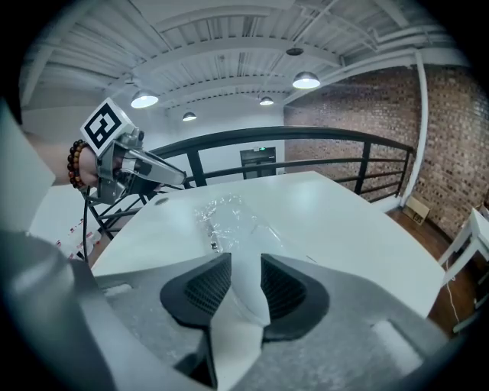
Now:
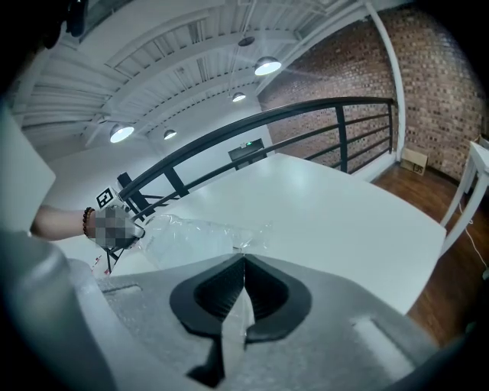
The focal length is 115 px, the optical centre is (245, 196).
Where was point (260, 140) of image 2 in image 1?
[274, 148]
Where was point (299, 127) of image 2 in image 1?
[316, 147]
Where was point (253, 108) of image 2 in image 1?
[276, 117]
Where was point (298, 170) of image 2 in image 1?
[343, 196]
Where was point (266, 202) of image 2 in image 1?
[324, 222]
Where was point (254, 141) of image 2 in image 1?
[268, 148]
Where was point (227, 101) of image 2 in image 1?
[254, 102]
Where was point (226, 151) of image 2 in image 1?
[239, 150]
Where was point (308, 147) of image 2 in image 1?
[319, 168]
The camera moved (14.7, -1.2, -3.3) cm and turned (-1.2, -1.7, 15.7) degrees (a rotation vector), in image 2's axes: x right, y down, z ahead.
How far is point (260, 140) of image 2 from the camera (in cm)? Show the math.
In image 1: (274, 148)
Lens distortion: small
Without the rotation = (274, 148) rotated by (1.2, 1.7, -15.7) degrees = (263, 138)
Shift in x = 263 - 260 = 3 px, too small to triangulate
Depth by eye ≈ 571.2 cm
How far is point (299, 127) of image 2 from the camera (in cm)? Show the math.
In image 1: (316, 147)
Lens distortion: too large to triangulate
Depth by eye ≈ 331.1 cm
